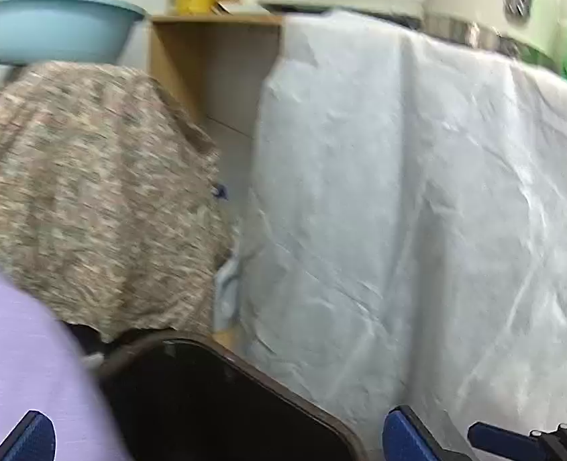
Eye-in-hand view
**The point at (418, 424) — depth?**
3.7 in

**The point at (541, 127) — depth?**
12.7 in

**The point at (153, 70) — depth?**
42.8 in

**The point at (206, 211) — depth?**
34.4 in

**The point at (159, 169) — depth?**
29.7 in

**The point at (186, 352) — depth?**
18.1 in

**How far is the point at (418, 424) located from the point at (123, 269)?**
29.2 in

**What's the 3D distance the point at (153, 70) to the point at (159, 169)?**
19.6 in

